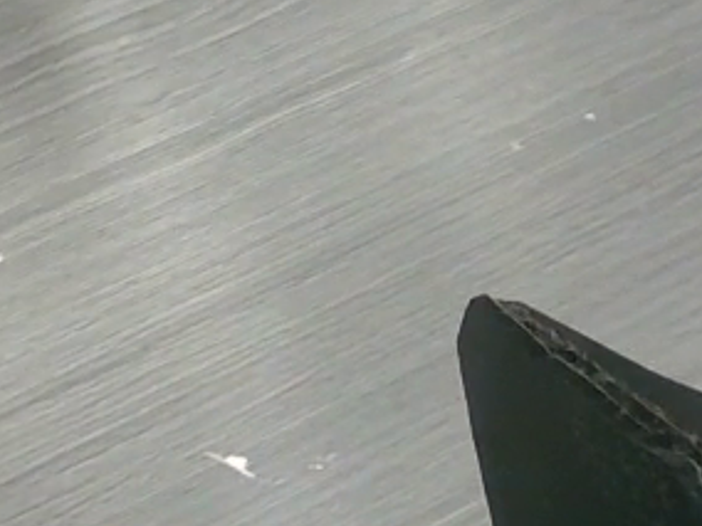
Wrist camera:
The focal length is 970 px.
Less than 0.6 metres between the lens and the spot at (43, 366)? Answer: yes
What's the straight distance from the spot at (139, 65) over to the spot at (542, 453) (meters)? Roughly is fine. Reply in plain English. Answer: ~0.24 metres
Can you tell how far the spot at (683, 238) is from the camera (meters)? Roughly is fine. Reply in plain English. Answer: I'd say 0.44 metres.
